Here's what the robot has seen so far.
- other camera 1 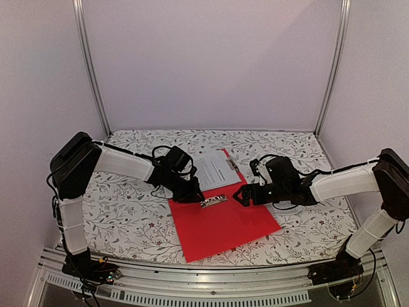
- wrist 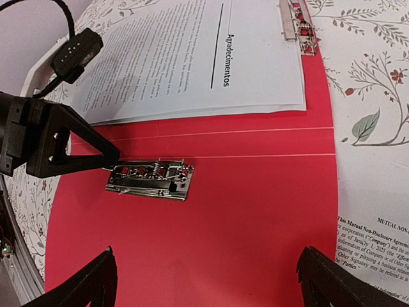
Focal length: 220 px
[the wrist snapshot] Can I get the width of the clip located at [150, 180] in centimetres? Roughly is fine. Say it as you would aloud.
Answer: Three centimetres.
